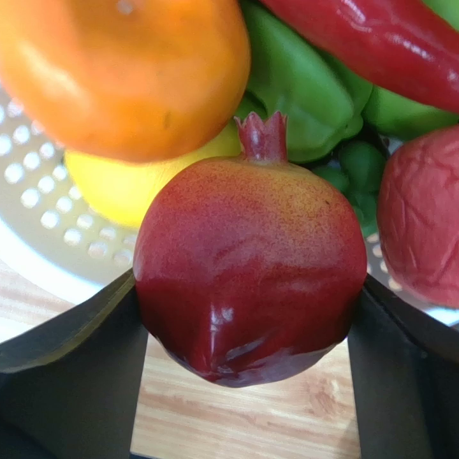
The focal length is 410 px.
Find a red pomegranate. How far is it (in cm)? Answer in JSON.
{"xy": [249, 229], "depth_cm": 10.3}
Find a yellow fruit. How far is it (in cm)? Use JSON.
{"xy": [115, 187], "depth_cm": 17.0}
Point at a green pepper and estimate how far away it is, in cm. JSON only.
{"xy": [302, 95], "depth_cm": 14.4}
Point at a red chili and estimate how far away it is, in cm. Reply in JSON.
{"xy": [436, 57], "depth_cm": 11.4}
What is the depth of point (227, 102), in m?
0.127
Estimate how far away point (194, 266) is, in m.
0.102
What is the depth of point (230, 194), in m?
0.107
